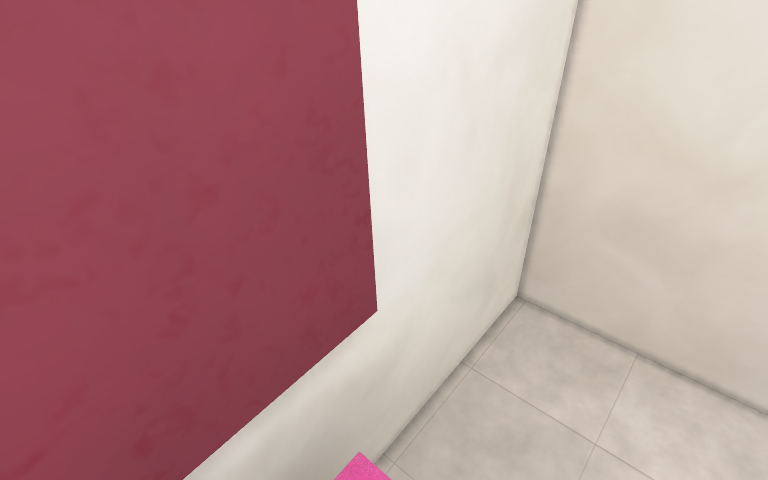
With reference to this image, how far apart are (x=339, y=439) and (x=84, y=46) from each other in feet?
3.595

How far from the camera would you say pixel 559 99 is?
149.0 cm

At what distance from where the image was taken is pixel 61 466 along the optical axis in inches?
19.46

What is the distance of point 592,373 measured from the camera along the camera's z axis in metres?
1.705

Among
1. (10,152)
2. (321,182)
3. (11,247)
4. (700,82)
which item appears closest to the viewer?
(10,152)

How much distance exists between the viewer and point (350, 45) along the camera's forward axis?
0.591 meters

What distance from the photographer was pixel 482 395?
1.644m

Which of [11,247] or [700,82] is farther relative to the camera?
[700,82]

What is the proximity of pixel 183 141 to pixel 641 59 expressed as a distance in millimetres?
1357

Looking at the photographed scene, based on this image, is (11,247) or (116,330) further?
(116,330)

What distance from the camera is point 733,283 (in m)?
1.404

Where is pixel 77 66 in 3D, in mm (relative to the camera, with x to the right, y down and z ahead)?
(-265, -150, 367)

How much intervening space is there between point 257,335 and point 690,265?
149.5 cm

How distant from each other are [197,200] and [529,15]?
1.008m

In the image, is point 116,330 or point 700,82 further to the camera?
point 700,82

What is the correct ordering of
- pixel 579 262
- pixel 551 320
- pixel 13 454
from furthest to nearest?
pixel 551 320 > pixel 579 262 > pixel 13 454

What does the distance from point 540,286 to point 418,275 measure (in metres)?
0.997

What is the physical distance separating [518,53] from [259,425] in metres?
1.110

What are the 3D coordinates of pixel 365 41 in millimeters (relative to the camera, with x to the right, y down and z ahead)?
(-31, -330, 703)

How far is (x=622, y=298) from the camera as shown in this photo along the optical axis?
1.699 meters

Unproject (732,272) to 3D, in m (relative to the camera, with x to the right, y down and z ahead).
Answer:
(1.144, 0.107, 1.390)

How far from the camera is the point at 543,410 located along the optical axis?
5.200ft

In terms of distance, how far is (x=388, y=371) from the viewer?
1.259 metres
